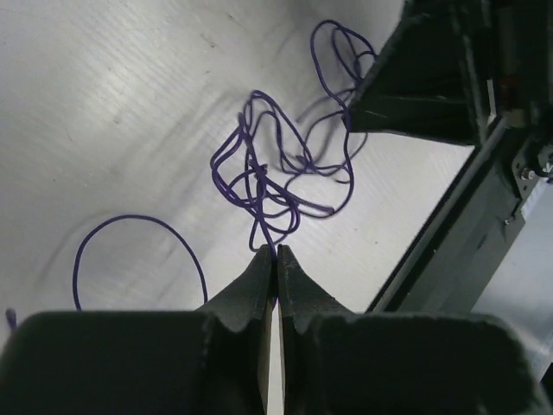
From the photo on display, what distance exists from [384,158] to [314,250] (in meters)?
0.087

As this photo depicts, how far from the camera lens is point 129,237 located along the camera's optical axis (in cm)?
16.9

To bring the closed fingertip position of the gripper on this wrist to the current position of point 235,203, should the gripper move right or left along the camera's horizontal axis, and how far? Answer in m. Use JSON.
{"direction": "left", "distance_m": 0.023}

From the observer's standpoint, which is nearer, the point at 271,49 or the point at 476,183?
the point at 271,49

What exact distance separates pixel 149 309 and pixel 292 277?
117 mm

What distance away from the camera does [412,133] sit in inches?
7.12

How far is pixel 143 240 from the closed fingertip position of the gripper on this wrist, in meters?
0.072

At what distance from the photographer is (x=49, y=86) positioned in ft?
0.445

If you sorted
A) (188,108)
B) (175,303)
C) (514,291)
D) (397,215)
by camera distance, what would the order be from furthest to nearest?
(514,291), (397,215), (175,303), (188,108)

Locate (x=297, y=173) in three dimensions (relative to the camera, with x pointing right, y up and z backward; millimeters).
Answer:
(12, 25, -214)

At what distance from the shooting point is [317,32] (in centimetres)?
19.4

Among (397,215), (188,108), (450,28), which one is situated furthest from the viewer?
(397,215)

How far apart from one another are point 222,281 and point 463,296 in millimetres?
301

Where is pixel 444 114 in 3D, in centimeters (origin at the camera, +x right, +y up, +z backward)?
(8.2, 4.9, -16.7)

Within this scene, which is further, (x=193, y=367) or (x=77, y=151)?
(x=77, y=151)

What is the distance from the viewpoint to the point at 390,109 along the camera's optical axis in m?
0.181

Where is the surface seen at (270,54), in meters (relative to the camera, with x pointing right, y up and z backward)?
(-0.004, 0.086, -0.182)

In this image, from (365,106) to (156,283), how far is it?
5.91 inches

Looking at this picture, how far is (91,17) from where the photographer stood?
13.7 centimetres

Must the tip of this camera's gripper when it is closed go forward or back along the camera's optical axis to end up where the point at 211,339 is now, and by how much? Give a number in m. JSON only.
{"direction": "back", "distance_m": 0.117}

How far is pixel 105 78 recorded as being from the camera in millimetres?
145

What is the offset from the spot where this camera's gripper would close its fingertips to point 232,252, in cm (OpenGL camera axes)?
(-2.6, -0.6, -5.5)

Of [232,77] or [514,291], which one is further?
[514,291]

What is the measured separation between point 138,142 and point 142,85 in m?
0.026

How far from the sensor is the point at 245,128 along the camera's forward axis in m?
0.187

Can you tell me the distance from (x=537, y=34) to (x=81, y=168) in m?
0.185

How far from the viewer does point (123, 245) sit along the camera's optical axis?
0.554 feet
